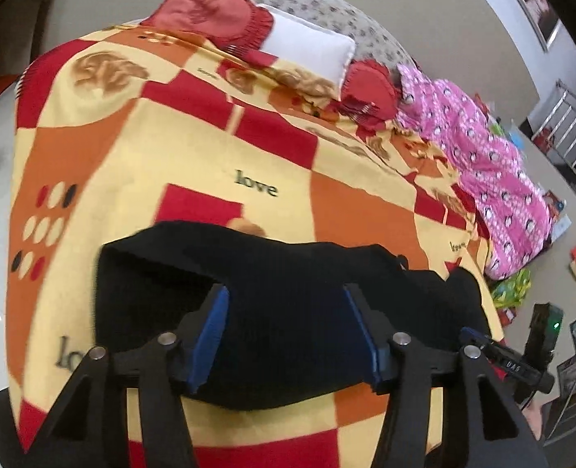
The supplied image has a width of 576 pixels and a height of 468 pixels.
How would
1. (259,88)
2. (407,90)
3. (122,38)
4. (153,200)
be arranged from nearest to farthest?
(153,200) < (122,38) < (259,88) < (407,90)

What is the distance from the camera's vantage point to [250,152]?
0.305 meters

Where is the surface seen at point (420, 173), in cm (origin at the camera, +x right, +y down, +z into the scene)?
(45.7, -20.4, 76.2)

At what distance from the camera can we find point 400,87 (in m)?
0.849

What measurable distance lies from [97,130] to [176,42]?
477 mm

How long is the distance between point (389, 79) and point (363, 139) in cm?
33.5

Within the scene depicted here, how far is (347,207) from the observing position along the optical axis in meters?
0.351

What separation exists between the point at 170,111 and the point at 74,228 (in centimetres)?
17.9

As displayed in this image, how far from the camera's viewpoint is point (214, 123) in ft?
0.921

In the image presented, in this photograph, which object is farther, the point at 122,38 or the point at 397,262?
the point at 122,38

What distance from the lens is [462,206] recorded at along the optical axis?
0.732m

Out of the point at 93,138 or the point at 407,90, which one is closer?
the point at 93,138

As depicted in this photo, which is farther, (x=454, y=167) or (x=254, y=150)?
(x=454, y=167)

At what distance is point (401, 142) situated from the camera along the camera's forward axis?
2.910ft

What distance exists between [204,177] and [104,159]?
0.116m

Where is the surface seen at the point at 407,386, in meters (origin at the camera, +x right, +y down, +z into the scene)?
(0.034, 0.043, 0.055)

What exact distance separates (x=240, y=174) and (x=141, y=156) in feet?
0.394

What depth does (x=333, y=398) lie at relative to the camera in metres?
0.184

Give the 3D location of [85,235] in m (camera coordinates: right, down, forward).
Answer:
(-0.165, 0.003, 0.157)

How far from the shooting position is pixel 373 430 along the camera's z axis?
0.176m

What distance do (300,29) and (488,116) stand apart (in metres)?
1.126

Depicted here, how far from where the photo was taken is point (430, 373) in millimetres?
59

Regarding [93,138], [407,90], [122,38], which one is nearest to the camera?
[93,138]
